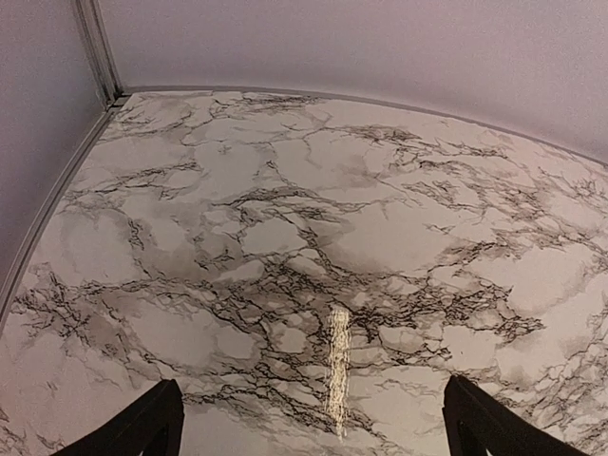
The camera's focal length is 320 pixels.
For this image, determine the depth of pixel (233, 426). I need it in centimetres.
20.3 centimetres

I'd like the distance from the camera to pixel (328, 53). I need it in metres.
0.413 metres

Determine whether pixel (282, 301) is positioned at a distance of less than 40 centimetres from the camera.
yes

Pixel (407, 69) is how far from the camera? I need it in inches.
16.5 inches

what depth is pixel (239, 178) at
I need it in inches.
13.1 inches

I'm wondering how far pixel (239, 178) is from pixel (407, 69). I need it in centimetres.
29.9 centimetres

